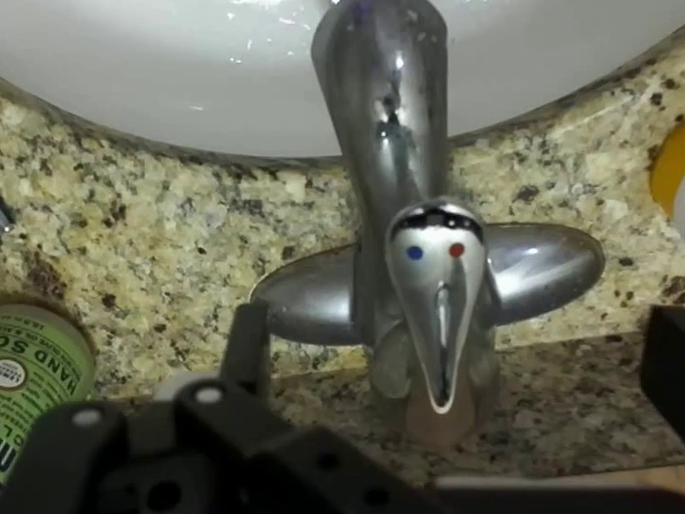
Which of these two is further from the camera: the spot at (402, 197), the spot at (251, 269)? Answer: the spot at (251, 269)
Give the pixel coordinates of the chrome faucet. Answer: (389, 94)
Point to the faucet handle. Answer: (440, 299)
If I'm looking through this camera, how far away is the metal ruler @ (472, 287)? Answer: not found
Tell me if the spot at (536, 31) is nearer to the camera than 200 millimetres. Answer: no
